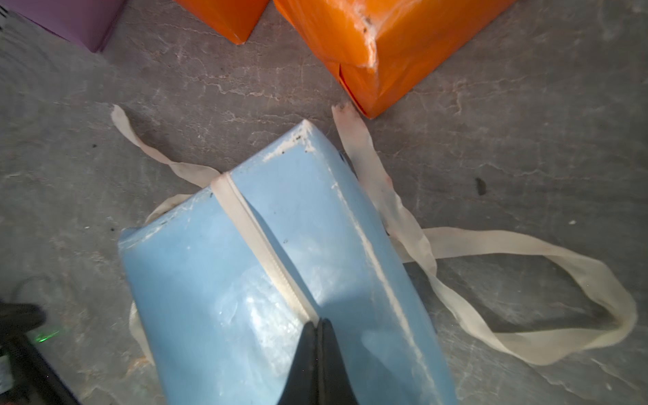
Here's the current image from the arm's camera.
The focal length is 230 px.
Input: camera distance: point (x=220, y=122) less than point (x=534, y=132)? Answer yes or no.
Output: No.
Input: the depth at point (x=181, y=213)?
Output: 11.3 cm.
Input: I want to know how far point (x=347, y=328) is from point (x=534, y=132).
Output: 16.2 cm.
Input: What distance separates point (x=71, y=33) from point (x=181, y=213)?
Output: 25.6 cm.
Input: ok so point (x=71, y=33) and point (x=347, y=328), which one is further away from the camera in this shot
Output: Point (x=71, y=33).
Input: the depth at point (x=107, y=48)?
Output: 23.8 cm.
